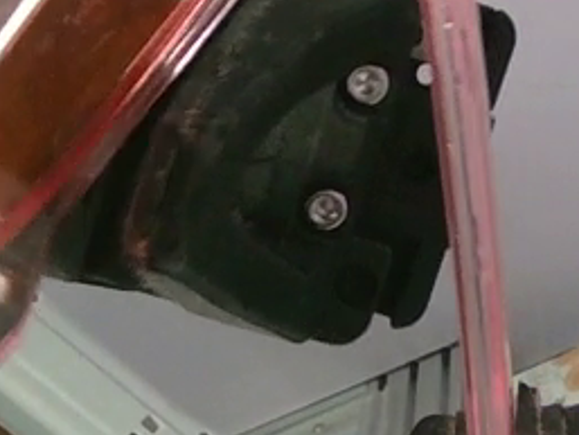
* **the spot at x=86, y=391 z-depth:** 49.5cm.
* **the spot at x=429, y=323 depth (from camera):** 80.1cm.
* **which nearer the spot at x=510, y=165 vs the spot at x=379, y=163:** The spot at x=379, y=163.
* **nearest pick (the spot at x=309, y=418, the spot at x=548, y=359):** The spot at x=548, y=359.
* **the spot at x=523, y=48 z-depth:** 67.3cm.
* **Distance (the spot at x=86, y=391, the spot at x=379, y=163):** 35.8cm.
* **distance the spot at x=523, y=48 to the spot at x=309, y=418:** 36.4cm.
